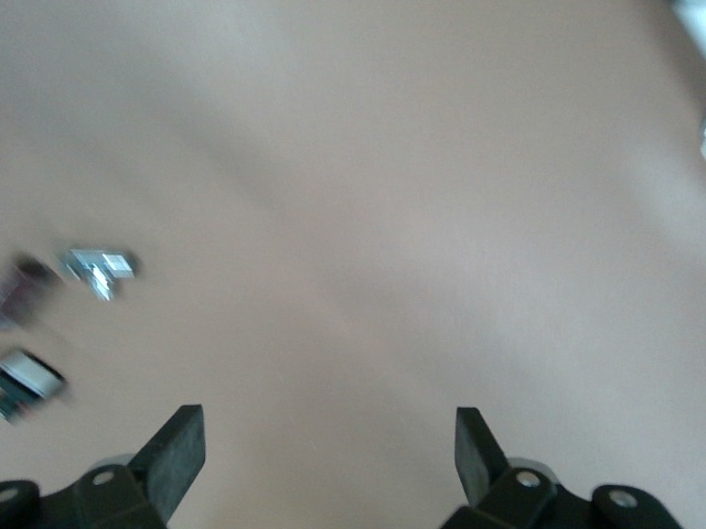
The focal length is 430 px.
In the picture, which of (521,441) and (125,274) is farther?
(521,441)

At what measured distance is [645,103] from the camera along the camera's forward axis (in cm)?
37.0

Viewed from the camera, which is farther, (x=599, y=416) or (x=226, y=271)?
(x=599, y=416)

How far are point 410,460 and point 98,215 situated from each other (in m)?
0.385

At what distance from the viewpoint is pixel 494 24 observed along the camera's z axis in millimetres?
350

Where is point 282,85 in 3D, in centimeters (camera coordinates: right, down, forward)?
(-6.1, -15.3, 35.3)

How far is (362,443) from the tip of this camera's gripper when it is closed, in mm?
302

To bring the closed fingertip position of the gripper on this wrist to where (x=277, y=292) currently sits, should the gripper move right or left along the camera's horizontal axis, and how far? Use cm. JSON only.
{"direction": "left", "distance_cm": 6.3}

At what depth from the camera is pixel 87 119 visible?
352 mm

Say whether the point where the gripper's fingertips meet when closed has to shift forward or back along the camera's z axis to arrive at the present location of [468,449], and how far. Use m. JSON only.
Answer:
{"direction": "back", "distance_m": 0.033}

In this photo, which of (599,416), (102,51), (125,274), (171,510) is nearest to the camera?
(171,510)

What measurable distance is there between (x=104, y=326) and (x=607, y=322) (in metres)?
0.484

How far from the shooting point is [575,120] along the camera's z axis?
0.372 meters

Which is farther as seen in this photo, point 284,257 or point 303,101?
point 284,257

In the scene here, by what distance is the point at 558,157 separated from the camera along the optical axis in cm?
37.9

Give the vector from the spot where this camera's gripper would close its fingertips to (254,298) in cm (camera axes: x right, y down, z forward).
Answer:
(-8.4, -3.5, 23.2)

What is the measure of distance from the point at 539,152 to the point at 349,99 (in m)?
0.175

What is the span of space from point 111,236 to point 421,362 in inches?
12.18

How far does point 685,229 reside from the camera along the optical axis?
39.9 centimetres

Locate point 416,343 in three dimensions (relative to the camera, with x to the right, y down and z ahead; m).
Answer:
(0.058, 0.072, 0.417)

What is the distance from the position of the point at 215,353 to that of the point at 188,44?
270 millimetres

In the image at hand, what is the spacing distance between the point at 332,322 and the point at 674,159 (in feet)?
1.132

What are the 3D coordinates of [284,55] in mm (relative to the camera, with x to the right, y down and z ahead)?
(-59, -175, 348)

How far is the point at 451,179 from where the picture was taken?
37.9 centimetres

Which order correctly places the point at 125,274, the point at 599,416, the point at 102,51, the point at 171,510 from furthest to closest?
the point at 599,416 > the point at 125,274 > the point at 102,51 > the point at 171,510

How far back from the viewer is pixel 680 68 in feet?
1.194

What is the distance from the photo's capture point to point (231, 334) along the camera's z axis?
404 millimetres
